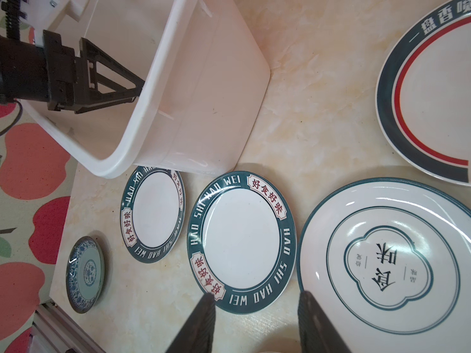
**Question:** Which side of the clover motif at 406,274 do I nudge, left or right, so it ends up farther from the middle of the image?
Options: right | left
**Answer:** left

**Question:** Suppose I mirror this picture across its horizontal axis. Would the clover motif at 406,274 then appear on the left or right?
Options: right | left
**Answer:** right

